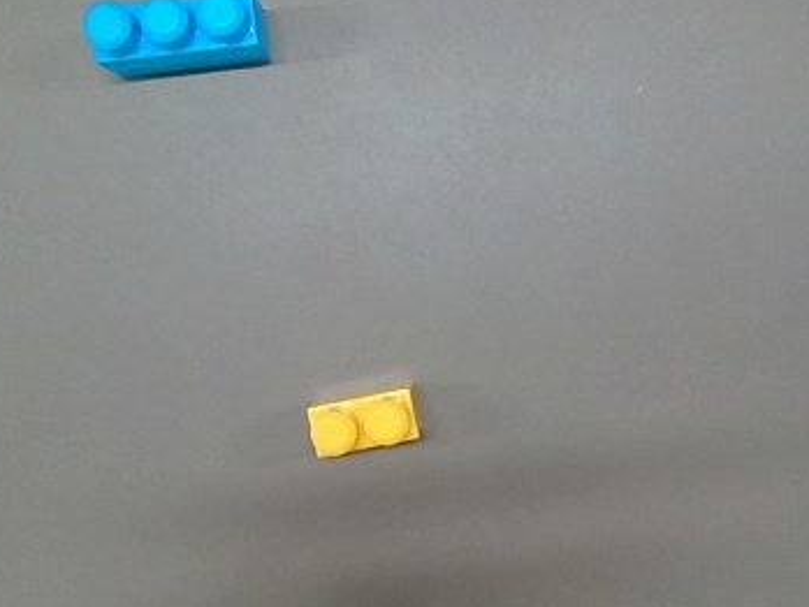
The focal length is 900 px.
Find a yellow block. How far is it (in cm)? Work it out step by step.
Position in the image: (379, 420)
Edge pixels: (310, 434), (413, 413)
Span in pixels = √((413 - 310)² + (434 - 413)²) = 105 px
True span ≈ 6.1 cm
Distance = focal length · true span / span in pixels = 900 · 6.1 / 105 = 52.3 cm
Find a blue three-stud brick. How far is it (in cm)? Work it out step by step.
Position in the image: (212, 31)
Edge pixels: (91, 43), (266, 22)
Span in pixels = √((266 - 91)² + (43 - 22)²) = 176 px
True span ≈ 9.7 cm
Distance = focal length · true span / span in pixels = 900 · 9.7 / 176 = 49.6 cm
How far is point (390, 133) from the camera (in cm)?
55.3
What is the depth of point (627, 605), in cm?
59.0
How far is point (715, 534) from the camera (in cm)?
58.4
